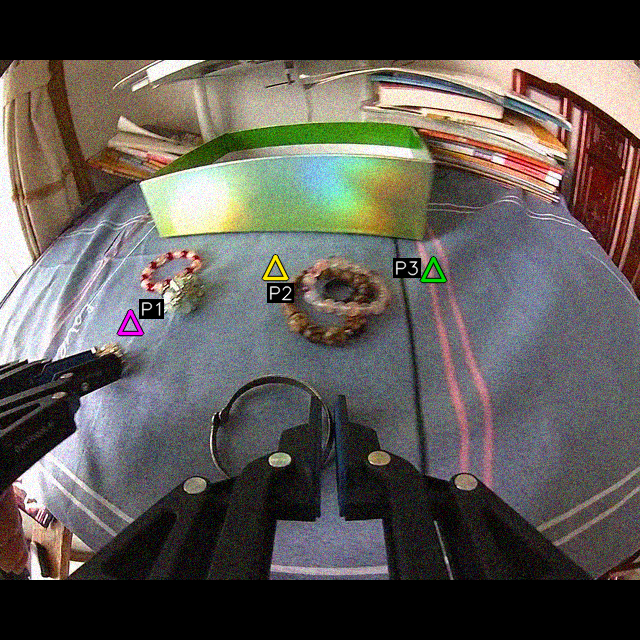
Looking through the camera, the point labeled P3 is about 0.191 meters away.
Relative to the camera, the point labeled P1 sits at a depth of 0.188 meters.
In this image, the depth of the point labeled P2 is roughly 0.213 meters.
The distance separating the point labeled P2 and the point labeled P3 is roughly 0.120 meters.
